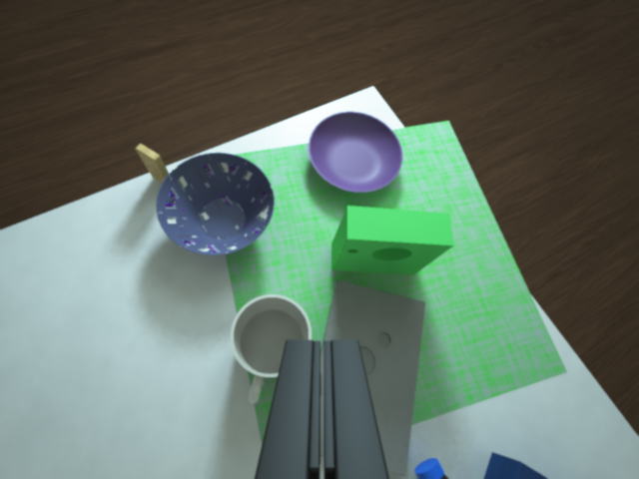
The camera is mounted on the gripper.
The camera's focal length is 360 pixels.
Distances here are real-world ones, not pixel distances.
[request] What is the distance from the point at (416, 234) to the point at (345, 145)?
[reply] 23.7 centimeters
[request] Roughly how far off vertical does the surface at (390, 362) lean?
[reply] 90°
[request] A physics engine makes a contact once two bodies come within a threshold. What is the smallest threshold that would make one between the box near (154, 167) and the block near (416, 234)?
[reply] 24.4 centimeters
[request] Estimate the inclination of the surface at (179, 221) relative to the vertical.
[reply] 37°
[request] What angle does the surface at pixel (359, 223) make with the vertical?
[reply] 90°
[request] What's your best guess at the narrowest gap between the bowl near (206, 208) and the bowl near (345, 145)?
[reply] 8.1 centimeters
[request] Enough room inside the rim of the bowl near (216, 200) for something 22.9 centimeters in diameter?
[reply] no
